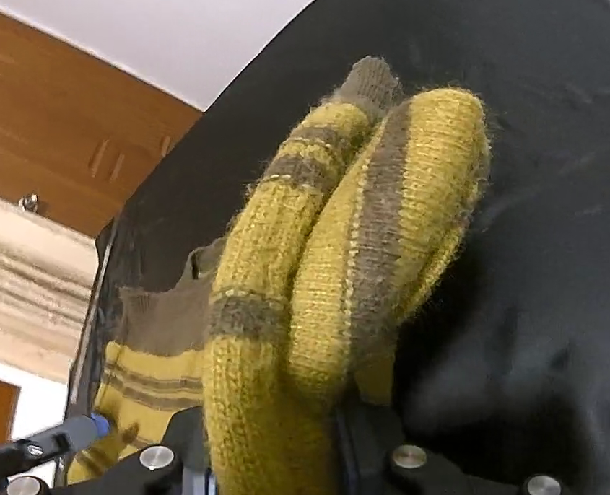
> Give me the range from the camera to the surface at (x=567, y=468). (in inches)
Somewhere near 5.7 inches.
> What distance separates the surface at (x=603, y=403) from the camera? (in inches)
About 5.8 inches.
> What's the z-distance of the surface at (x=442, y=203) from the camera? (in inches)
3.4 inches from the camera.
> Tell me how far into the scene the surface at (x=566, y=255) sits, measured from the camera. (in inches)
It's roughly 7.3 inches from the lens.
